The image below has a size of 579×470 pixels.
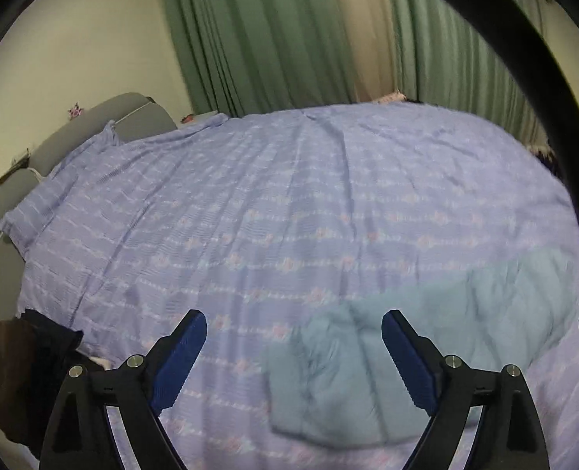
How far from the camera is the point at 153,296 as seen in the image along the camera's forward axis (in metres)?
0.336

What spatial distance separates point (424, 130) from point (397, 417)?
2.598 ft

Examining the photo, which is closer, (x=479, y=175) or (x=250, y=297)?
(x=250, y=297)

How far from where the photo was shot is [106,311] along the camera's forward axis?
1.085 feet

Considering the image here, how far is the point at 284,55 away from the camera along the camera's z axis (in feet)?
4.685

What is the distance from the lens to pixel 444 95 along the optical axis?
4.284 ft

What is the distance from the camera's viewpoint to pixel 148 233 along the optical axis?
1.523 feet

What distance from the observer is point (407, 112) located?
811 mm

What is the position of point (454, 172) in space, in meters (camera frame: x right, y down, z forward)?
(0.381, -0.151, 0.449)

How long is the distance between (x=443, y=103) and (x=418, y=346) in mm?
2007

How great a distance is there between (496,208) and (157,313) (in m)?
0.642

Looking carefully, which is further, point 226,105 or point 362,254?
point 226,105

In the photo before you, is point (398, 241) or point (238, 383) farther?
point (398, 241)

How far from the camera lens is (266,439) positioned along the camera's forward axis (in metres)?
0.181

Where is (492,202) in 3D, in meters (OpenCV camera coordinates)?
(0.414, -0.073, 0.359)

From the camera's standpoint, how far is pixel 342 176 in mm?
472

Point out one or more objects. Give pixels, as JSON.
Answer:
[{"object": "grey headboard", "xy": [63, 135]}]

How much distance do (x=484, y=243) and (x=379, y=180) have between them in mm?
238
